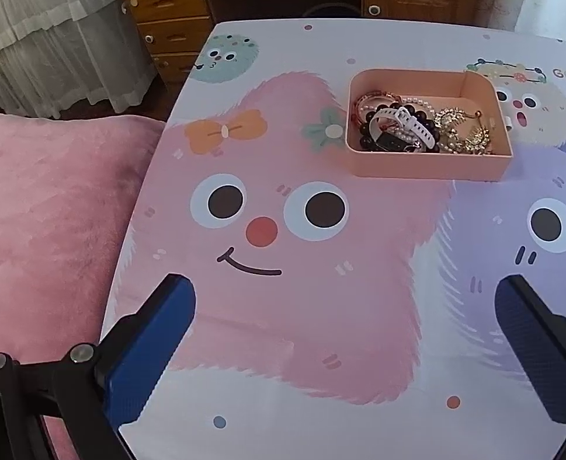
how far away is the point at (441, 382) from the camera in this shot
I need it in centimeters. Format: JSON
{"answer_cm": 29.2}
Which is nearest the camera out of the point at (228, 63) and the point at (558, 351)? Format: JSON
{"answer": "point at (558, 351)"}
I'd like the distance from the camera to the point at (513, 442). I need it in centimeters. Format: JSON
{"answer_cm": 24.9}
what depth is the point at (270, 185) at
I need it in centimeters. Format: JSON
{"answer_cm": 40.9}
Compute the depth of the point at (239, 104) in camera coordinates. I need it in centimeters. Format: JSON
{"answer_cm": 47.2}
Could you check if the point at (243, 27) is closer to the camera than 29 cm? Format: JSON
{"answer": false}
